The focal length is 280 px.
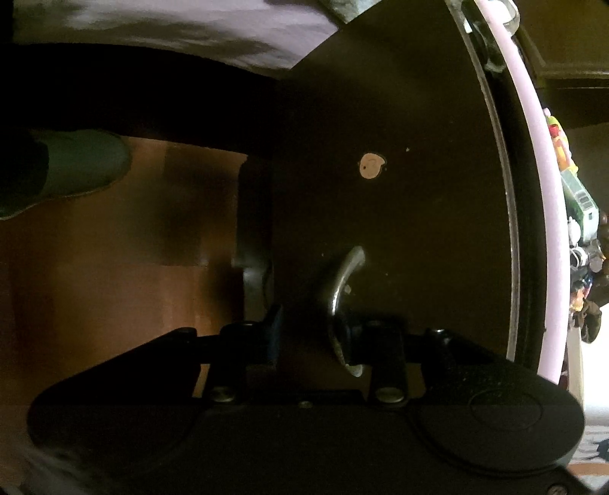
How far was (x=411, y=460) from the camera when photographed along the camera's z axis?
36 millimetres

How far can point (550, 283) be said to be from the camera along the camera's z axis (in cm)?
11.6

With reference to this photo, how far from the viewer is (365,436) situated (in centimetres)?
4.4

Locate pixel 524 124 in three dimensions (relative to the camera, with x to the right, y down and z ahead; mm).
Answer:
(134, -75, 126)

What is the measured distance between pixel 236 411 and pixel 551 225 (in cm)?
17.2

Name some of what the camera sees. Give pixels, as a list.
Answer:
- curved metal handle [341, 289]

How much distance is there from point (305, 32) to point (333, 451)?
32.6cm

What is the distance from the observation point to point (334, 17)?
8.86 inches

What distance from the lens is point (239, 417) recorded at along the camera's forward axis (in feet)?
0.162

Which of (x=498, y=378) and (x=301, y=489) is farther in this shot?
(x=498, y=378)

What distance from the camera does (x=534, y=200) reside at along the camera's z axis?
126 mm

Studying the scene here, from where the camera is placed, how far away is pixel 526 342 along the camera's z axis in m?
0.127

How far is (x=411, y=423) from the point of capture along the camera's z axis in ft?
0.151

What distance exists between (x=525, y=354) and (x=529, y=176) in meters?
0.107

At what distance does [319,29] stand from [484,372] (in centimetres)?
31.8

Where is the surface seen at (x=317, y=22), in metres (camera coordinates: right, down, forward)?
(0.011, -0.229, 0.228)
